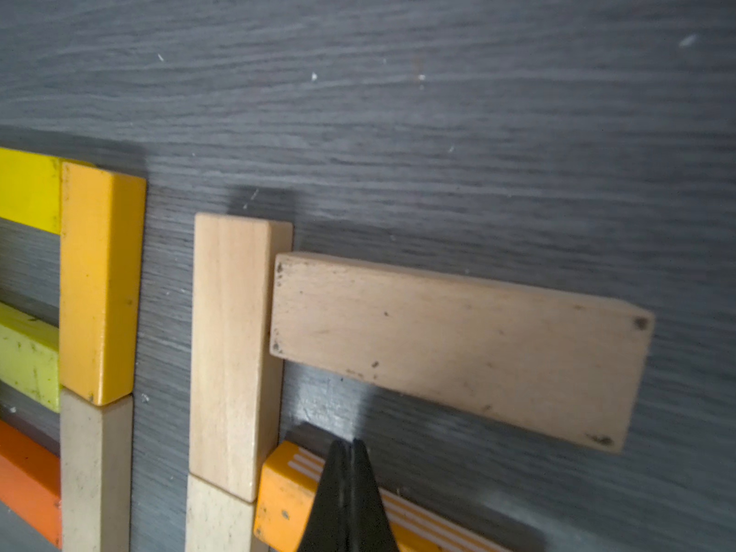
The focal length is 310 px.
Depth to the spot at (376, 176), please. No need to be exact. approximately 9 cm
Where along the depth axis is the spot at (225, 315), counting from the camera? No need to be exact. approximately 10 cm
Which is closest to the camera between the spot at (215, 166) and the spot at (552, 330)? the spot at (552, 330)
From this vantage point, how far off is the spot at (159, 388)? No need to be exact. approximately 13 cm
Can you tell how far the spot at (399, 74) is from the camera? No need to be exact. approximately 9 cm
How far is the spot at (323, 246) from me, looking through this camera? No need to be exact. approximately 10 cm
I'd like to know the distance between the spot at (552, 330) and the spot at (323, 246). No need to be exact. approximately 7 cm
